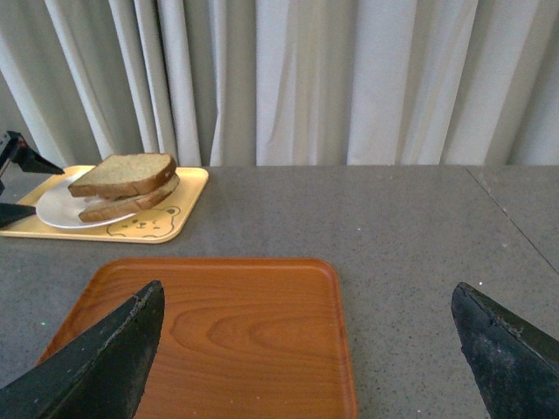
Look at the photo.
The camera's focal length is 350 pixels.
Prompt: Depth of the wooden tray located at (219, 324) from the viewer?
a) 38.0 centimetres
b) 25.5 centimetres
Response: a

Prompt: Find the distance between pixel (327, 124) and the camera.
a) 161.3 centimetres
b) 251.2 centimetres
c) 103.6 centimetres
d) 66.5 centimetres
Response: d

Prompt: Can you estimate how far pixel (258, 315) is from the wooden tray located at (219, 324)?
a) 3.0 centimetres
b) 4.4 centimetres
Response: b

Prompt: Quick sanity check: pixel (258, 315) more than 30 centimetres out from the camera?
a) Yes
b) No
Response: a

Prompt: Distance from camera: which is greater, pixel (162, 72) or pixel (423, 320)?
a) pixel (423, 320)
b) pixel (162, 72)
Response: b

